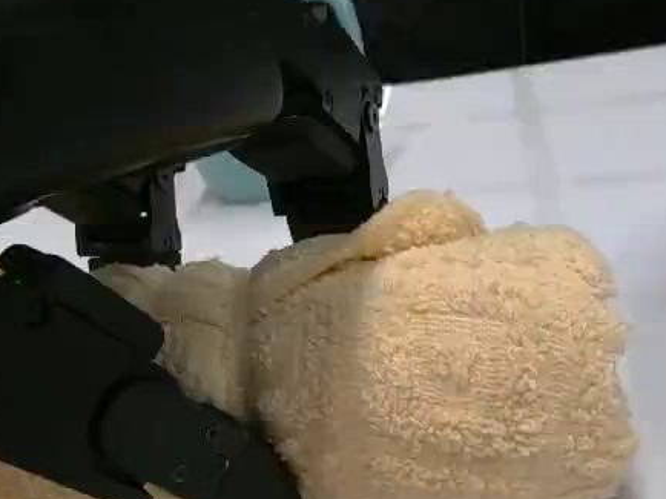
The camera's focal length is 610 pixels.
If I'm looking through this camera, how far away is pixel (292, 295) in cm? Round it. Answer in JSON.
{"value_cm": 11}
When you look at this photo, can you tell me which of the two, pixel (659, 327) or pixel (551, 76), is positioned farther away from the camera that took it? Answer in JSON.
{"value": "pixel (551, 76)"}
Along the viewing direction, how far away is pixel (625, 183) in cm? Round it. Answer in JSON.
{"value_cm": 25}
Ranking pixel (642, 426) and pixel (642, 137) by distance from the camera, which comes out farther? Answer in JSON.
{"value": "pixel (642, 137)"}
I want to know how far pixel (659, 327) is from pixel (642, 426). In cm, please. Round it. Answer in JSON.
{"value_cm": 4}
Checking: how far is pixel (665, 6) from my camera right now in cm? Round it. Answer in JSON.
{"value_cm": 65}
